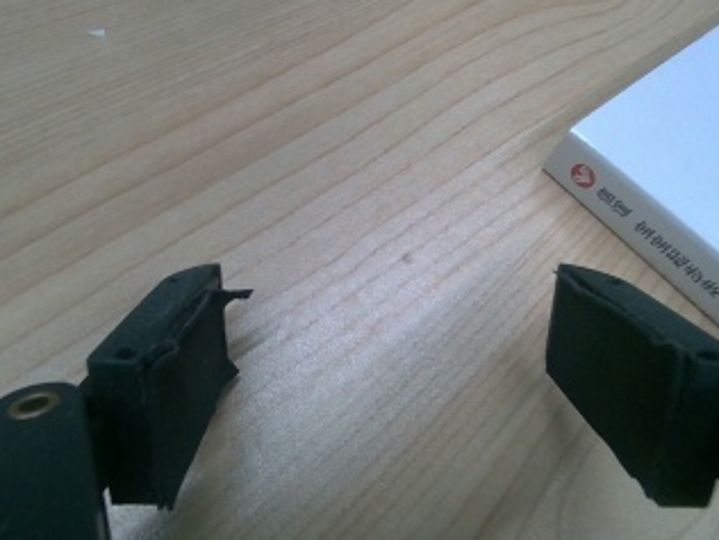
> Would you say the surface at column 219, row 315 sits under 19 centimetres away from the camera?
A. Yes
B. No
A. Yes
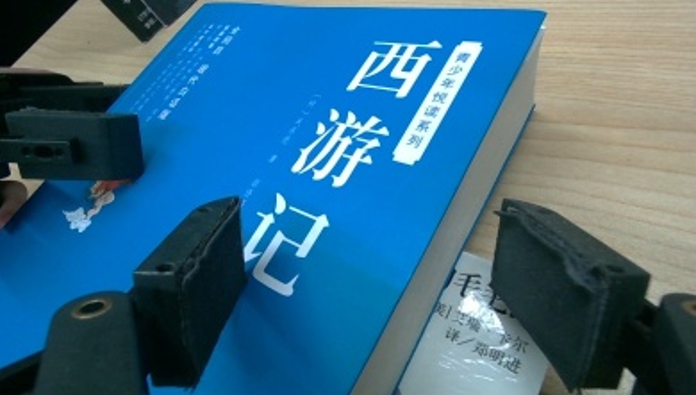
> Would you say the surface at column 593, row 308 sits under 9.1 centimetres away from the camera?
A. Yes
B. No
A. Yes
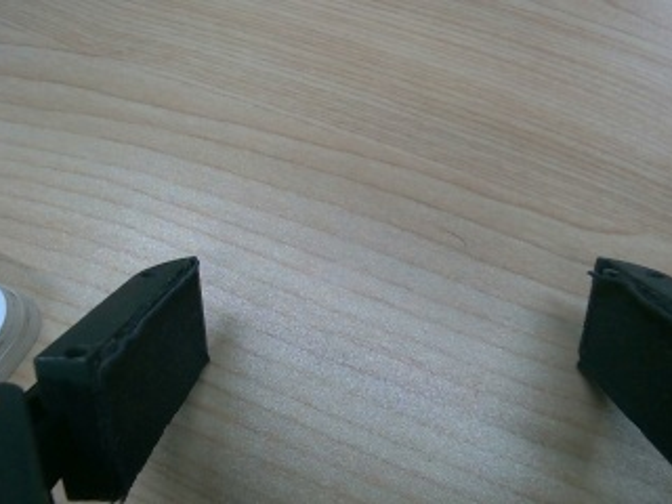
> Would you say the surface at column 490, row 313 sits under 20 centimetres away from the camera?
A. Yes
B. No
A. Yes
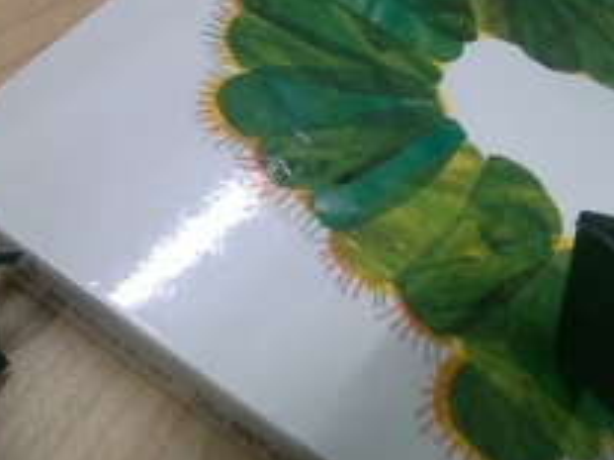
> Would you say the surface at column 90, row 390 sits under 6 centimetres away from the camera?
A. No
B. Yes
A. No
